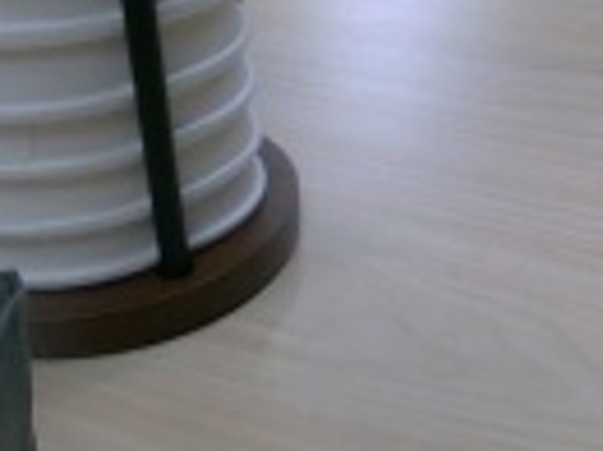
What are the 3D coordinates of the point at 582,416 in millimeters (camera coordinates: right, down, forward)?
(55, 37, 192)

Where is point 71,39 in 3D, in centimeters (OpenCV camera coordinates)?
(-4.2, -3.4, 18.7)

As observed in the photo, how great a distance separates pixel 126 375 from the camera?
0.683 feet

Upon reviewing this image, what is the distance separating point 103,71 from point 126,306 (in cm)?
5.0

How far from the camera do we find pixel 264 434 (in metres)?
0.191

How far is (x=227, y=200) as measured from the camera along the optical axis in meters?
0.230

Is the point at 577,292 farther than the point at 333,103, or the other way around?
the point at 333,103

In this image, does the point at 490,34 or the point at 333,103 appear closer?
the point at 333,103

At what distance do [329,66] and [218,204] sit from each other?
0.137 meters

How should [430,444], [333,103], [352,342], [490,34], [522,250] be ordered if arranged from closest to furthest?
[430,444] < [352,342] < [522,250] < [333,103] < [490,34]

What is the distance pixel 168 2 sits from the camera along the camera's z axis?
196mm

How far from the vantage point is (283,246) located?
0.240m

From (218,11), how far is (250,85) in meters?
0.025

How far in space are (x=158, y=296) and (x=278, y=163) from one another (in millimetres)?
62

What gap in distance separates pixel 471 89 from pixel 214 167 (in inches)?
5.30

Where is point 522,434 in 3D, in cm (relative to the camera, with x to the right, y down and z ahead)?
(4.2, 4.0, 18.8)

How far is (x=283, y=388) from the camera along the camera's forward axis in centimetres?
20.3

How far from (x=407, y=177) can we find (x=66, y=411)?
0.121 metres

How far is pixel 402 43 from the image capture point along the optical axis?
1.203 ft

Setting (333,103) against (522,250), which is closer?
(522,250)

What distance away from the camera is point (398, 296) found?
0.751 feet

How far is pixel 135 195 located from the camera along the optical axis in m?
0.210

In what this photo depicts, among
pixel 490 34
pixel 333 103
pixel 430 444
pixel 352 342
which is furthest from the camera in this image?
pixel 490 34
